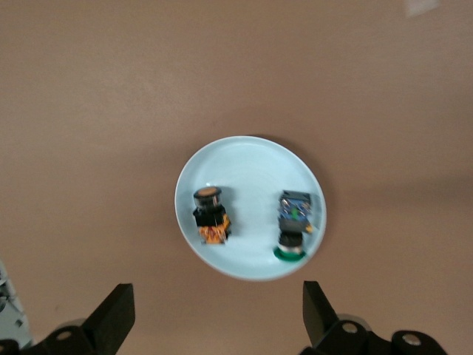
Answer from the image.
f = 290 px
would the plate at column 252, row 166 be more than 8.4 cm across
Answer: yes
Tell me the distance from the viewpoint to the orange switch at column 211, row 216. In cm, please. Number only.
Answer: 35
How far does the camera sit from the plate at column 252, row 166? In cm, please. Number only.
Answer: 34
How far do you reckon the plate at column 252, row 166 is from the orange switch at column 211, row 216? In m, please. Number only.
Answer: 0.08
